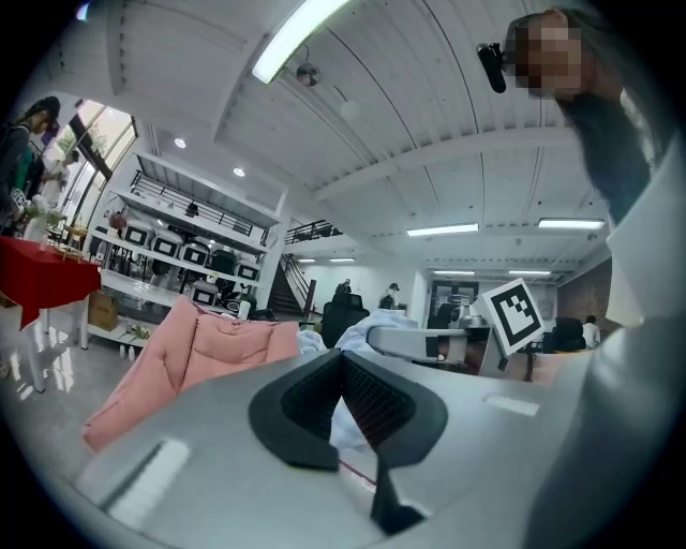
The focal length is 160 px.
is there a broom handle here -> no
Is there a chair in view? -> yes
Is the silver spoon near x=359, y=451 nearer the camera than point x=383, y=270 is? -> silver spoon not found
